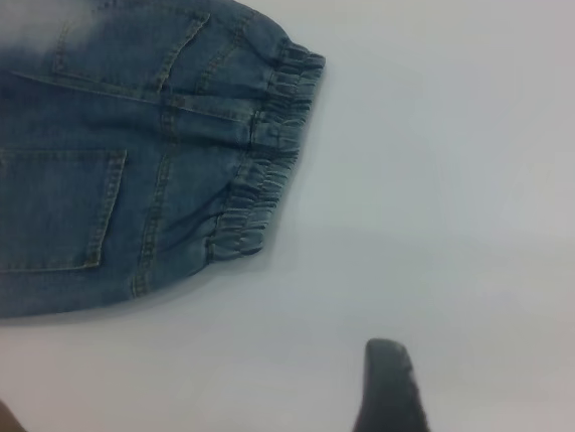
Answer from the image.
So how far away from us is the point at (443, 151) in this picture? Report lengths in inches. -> The depth is 19.5 in.
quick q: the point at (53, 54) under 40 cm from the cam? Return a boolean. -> False
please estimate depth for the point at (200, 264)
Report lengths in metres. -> Somewhere near 0.452 m.
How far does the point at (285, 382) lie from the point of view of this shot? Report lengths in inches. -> It's 16.0 in away.
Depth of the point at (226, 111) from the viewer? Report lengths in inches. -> Estimated at 20.7 in.
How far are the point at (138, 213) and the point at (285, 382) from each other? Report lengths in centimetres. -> Around 17.7 cm.
